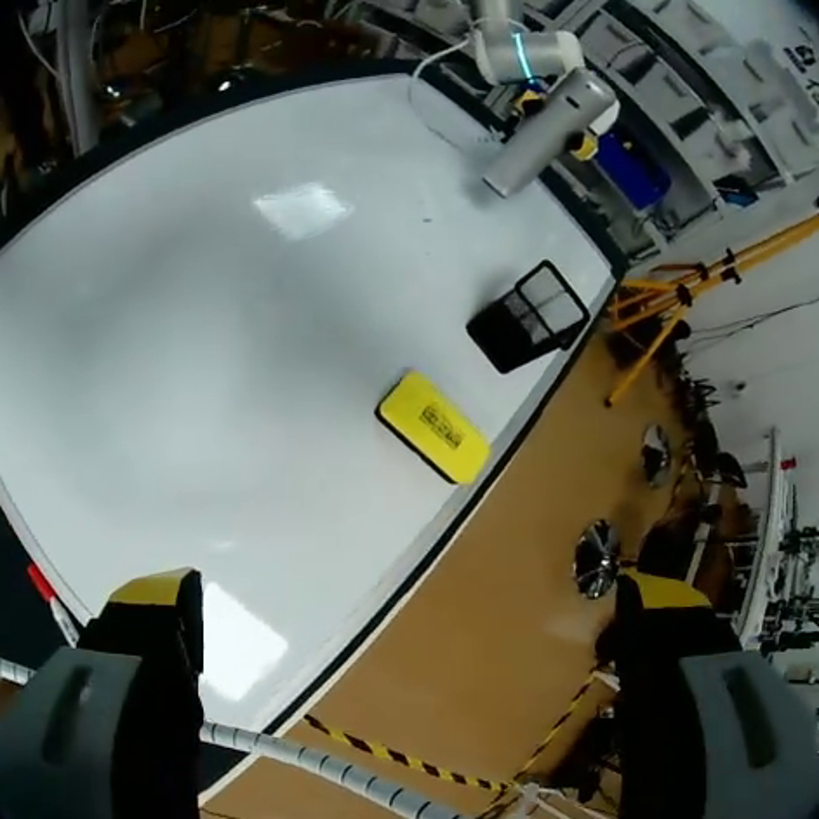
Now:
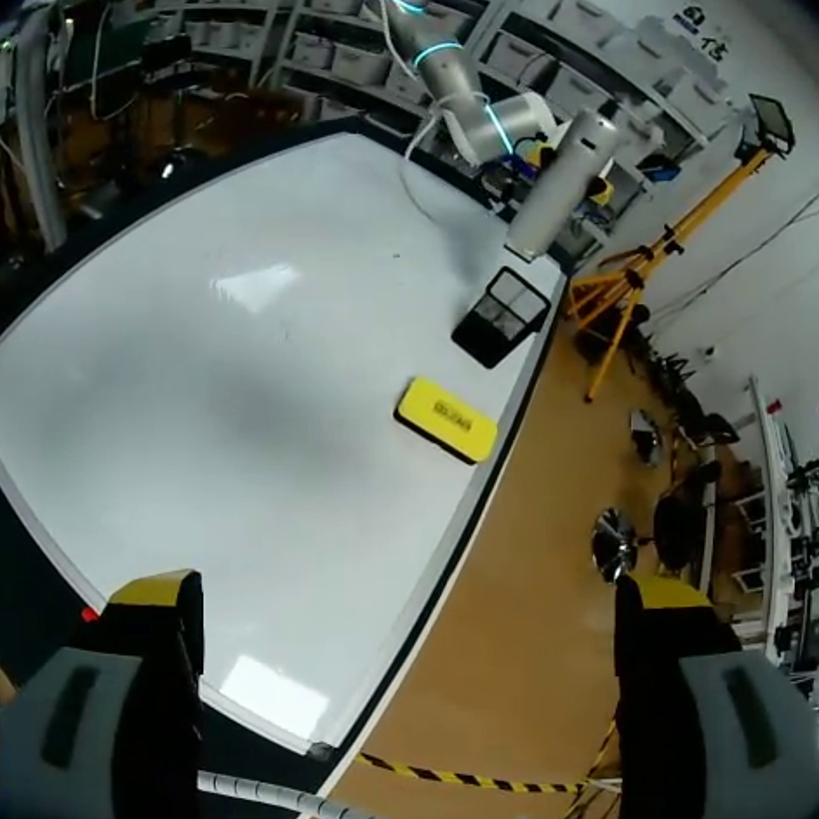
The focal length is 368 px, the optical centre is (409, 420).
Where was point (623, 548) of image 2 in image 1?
[604, 564]
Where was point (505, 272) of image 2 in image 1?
[544, 266]
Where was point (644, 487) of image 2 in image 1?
[641, 506]
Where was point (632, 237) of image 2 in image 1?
[691, 251]
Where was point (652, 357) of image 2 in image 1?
[682, 376]
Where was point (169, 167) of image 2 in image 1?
[226, 85]
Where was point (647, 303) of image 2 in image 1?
[690, 321]
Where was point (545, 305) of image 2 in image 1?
[581, 315]
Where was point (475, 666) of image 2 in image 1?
[429, 647]
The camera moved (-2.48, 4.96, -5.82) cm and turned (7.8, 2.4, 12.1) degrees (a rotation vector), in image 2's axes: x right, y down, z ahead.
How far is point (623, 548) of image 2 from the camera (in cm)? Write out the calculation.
Match in image 1: (604, 564)
Lens distortion: too large to triangulate
Depth by eye ≈ 141.5 cm
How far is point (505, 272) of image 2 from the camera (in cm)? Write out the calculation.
Match in image 1: (544, 266)
Lens distortion: too large to triangulate
Depth by eye ≈ 41.7 cm
